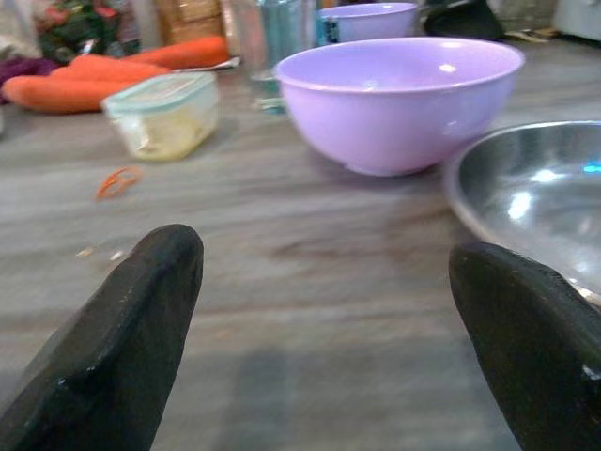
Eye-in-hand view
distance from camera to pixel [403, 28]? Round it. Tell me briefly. Roughly 0.46 meters.
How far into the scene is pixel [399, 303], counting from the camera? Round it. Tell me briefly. 0.15 meters or so.
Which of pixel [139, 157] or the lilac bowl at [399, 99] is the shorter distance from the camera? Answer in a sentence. The nearer one is the lilac bowl at [399, 99].
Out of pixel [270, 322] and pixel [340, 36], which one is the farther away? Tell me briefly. Pixel [340, 36].
